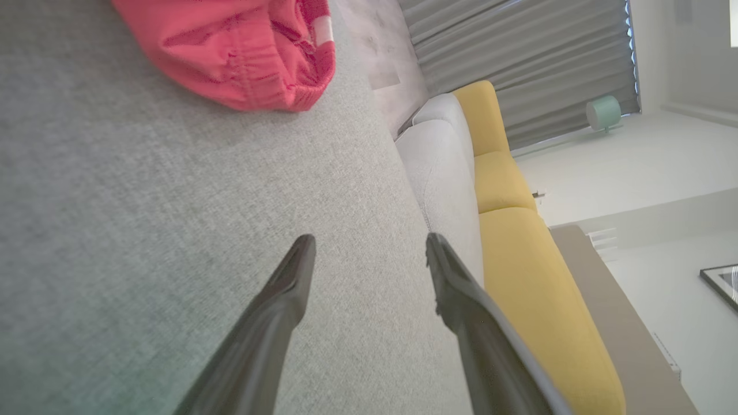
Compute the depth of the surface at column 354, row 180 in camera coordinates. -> The distance from the camera to the surface at column 354, row 180 is 23.1 cm.
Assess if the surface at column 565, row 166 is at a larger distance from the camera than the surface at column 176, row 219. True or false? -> true
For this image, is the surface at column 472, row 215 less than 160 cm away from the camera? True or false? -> true
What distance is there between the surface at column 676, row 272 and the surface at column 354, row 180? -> The distance separating the surface at column 676, row 272 and the surface at column 354, row 180 is roughly 214.1 cm.
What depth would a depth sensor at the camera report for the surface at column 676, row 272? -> From the lens, the surface at column 676, row 272 is about 147.4 cm away.
